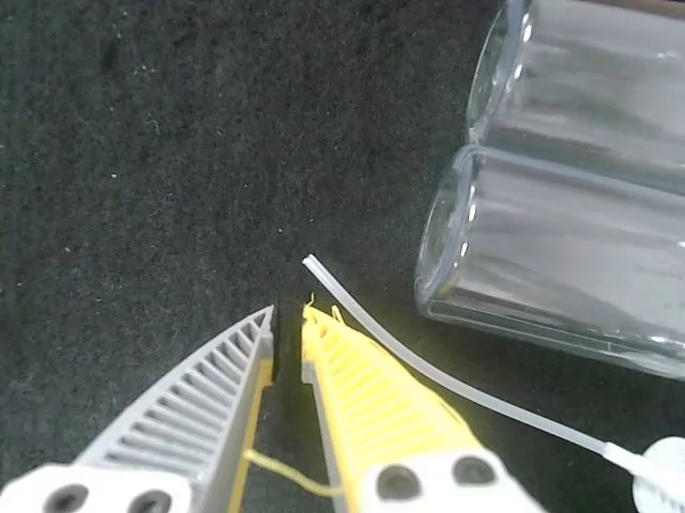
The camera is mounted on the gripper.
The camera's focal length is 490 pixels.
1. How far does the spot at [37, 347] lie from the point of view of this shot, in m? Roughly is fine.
0.14m.
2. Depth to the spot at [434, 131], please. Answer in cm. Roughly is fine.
15cm.
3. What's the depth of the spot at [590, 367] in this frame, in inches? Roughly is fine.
6in.
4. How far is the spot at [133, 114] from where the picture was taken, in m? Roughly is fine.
0.16m.
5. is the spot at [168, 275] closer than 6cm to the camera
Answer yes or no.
No.
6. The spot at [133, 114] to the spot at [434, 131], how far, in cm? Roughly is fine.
10cm.
